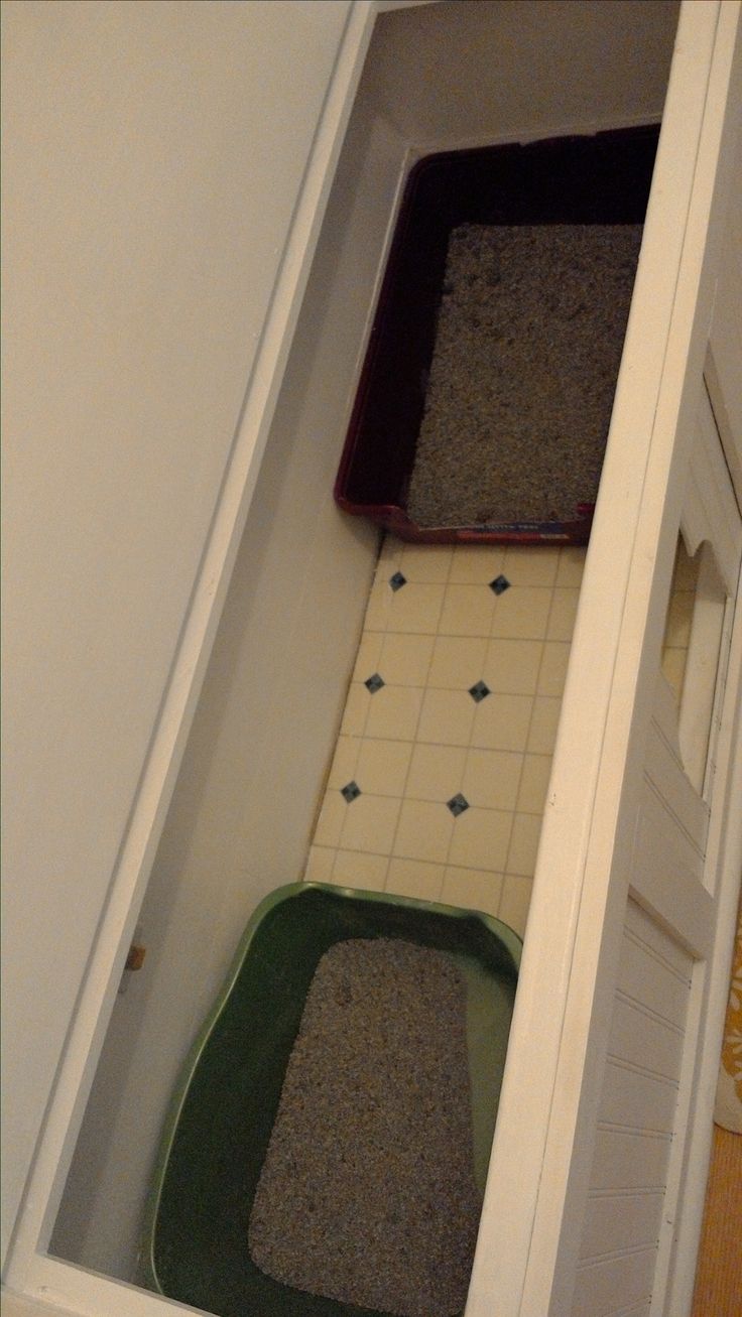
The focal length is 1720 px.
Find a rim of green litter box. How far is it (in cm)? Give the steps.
Pixel: (222, 1001)
Opposite edges: (138, 1262), (391, 895)
Apparent span = √((391 - 138)² + (1262 - 895)²) = 446 px
Actual span ≈ 38.4 cm
Distance = focal length × actual span / apparent span = 1720 × 38.4 / 446 = 148.1 cm
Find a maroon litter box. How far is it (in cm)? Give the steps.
Pixel: (418, 303)
Opposite edges: (367, 516), (548, 141)
Apparent span = √((548 - 367)² + (516 - 141)²) = 416 px
Actual span ≈ 41.5 cm
Distance = focal length × actual span / apparent span = 1720 × 41.5 / 416 = 171.6 cm
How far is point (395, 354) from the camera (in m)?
1.73
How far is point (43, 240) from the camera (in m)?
1.28
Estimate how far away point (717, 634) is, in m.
1.50
